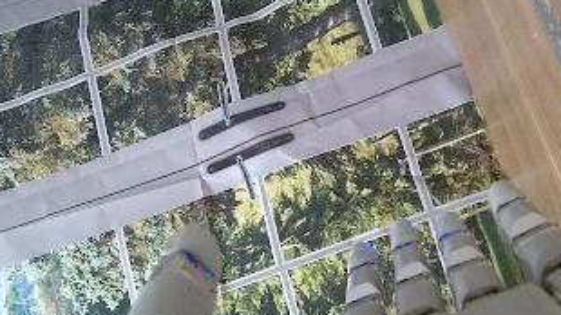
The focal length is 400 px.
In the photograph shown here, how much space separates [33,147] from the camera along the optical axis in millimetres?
660

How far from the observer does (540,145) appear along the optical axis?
0.320 m

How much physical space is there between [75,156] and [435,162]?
1.637 feet

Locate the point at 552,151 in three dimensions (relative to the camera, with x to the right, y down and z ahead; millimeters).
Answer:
(224, -7, 297)

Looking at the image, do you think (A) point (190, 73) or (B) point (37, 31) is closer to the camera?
(A) point (190, 73)

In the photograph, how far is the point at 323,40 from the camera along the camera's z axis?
577 mm

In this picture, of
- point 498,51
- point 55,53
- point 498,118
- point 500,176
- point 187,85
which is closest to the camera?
point 498,51

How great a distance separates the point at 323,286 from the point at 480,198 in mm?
224

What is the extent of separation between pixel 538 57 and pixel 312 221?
31.9 centimetres

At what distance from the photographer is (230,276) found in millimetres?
530

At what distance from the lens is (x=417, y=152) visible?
50.1 cm

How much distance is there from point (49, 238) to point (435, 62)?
0.559 meters

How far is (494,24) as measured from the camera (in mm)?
338

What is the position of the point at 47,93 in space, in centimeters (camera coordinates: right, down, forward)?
(-32.2, -7.8, 68.1)

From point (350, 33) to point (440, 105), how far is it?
156mm

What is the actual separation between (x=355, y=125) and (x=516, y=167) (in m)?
0.206

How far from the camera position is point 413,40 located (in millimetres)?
535

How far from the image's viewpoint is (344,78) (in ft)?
1.812

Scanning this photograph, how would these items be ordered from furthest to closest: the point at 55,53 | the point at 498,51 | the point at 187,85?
the point at 55,53 > the point at 187,85 > the point at 498,51

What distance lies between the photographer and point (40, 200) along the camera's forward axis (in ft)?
2.073

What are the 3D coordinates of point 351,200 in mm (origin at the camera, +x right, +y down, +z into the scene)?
(95, 50, 507)

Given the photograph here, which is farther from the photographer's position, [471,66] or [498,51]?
[471,66]

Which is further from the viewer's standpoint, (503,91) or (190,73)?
(190,73)
